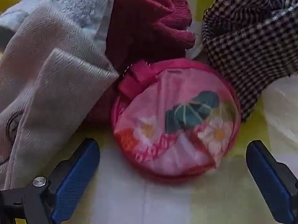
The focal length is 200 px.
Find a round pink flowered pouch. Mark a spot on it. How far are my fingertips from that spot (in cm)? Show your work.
Where the fingertips would meet: pixel (171, 135), depth ≈ 13.1 cm
Round pink flowered pouch: pixel (175, 120), depth ≈ 10.4 cm
Ahead = object depth - fingertip depth = 10.4 - 13.1 = -2.7 cm
Right of the fingertips ≈ 0.2 cm
Down from the fingertips ≈ -1.5 cm
Total distance = √(ahead² + right² + down²) = √((-2.7)² + 0.2² + (-1.5)²) = 3.1 cm
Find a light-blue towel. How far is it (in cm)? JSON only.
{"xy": [62, 3], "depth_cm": 9.5}
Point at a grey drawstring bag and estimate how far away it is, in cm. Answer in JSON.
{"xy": [45, 71], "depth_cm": 8.0}
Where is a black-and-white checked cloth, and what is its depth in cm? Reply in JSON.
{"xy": [269, 29], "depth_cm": 9.1}
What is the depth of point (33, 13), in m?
0.088
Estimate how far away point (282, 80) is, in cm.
15.4
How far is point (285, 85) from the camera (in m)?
0.152
